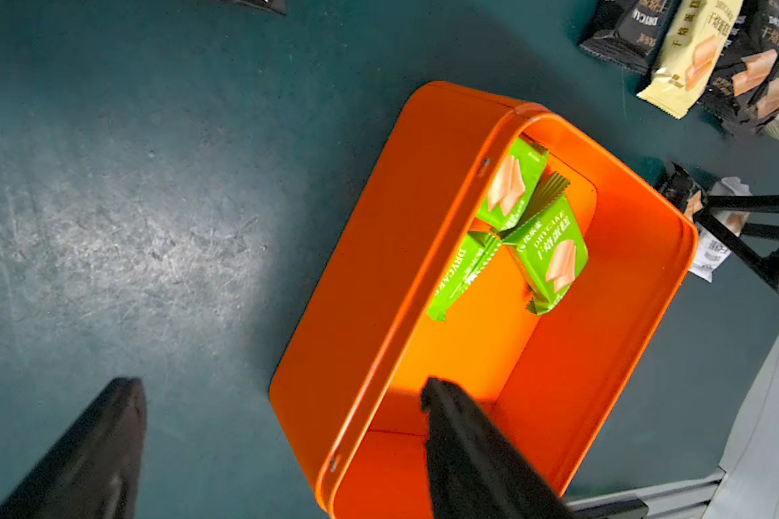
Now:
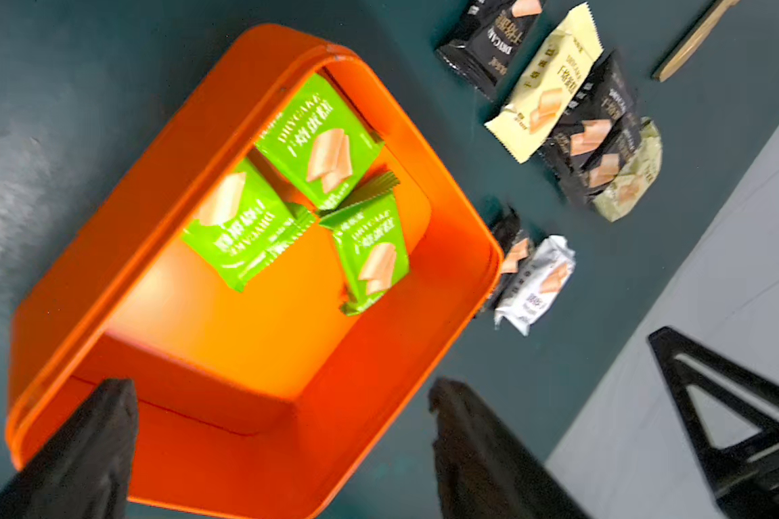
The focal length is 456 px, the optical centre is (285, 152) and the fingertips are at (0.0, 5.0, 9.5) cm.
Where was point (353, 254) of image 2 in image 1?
[537, 260]
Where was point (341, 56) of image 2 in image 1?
[534, 116]
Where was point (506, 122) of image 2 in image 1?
[660, 87]
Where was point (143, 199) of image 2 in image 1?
[367, 276]
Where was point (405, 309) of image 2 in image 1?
[595, 294]
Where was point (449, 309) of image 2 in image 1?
[648, 286]
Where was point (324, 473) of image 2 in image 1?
[557, 452]
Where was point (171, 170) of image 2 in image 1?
[388, 246]
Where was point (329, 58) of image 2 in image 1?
[525, 122]
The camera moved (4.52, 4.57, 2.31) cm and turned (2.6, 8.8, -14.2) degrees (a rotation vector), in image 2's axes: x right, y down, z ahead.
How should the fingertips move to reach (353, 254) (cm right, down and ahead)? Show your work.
In image 1: (537, 260)
Lens distortion: small
Without the rotation = (537, 260) rotated by (-2.6, -8.8, 14.2) degrees = (422, 322)
Disparity in x = 422 - 353 = 69 px
Pixels from centre = 422 - 285 = 137 px
Depth = (focal length * move right - pixels from centre * move ahead) / disparity = (456 * 4.52 - 137 * 2.31) / 69 = (2061.12 - 316.47) / 69 = 1744.65 / 69 = 25.3 cm
Right of the camera ~ 3.7 cm
Down from the camera ~ 5.3 cm
Offset = (right, down, depth) - fingertips = (3.7, 5.3, 25.3) - (0.0, 5.0, 9.5) = (3.7, 0.3, 15.8) cm
Between the fingers? no
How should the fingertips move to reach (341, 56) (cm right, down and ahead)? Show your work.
In image 1: (534, 116)
Lens distortion: small
Without the rotation = (534, 116) rotated by (-2.6, -8.8, 14.2) degrees = (449, 188)
Disparity in y = 188 - 56 = 132 px
Pixels from centre = 188 - 152 = 36 px
Depth = (focal length * move down - pixels from centre * move ahead) / disparity = (456 * 4.57 - 36 * 2.31) / 132 = (2083.92 - 83.16) / 132 = 2000.76 / 132 = 15.2 cm
Right of the camera ~ 1.9 cm
Down from the camera ~ -3.0 cm
Offset = (right, down, depth) - fingertips = (1.9, -3.0, 15.2) - (0.0, 5.0, 9.5) = (1.9, -8.0, 5.7) cm
Between the fingers? no
